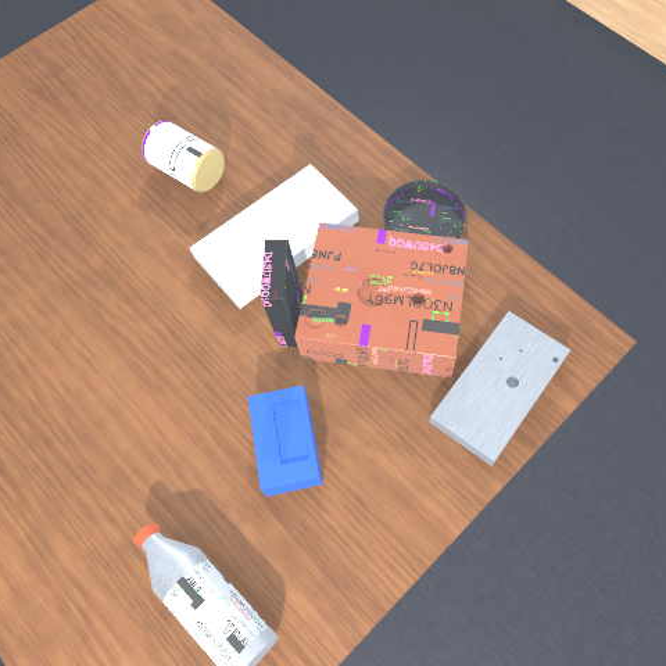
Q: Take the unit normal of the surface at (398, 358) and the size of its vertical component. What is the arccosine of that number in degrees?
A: 90
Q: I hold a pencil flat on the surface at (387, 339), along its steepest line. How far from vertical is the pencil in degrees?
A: 90
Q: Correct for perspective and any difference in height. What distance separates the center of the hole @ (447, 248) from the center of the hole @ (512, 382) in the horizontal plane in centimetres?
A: 20
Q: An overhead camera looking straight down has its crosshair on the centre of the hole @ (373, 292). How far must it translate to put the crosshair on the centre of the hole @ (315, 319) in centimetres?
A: 9
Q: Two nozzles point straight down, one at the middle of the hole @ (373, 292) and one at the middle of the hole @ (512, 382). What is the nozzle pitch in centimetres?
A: 22
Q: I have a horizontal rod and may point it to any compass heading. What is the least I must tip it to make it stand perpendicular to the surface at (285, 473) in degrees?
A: 90
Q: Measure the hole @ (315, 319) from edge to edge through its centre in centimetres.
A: 3
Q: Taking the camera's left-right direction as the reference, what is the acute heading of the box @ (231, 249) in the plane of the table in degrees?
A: 40
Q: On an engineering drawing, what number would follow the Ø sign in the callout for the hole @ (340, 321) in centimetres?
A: 2
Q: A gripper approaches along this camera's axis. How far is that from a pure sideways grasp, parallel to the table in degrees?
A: 66
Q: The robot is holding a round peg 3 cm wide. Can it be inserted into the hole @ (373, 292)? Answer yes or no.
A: yes
